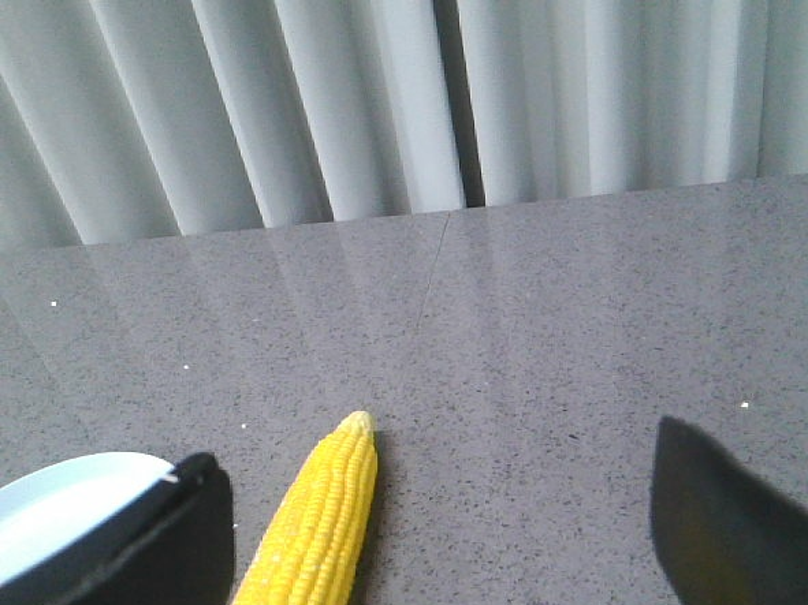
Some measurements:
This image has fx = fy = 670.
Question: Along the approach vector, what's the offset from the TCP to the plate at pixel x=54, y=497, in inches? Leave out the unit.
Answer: 11

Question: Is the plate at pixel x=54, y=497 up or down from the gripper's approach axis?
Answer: down

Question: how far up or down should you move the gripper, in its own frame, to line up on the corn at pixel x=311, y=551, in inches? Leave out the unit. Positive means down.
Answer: 6

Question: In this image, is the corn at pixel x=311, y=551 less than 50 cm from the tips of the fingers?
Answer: Yes

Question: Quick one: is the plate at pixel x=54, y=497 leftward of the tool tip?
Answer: Yes

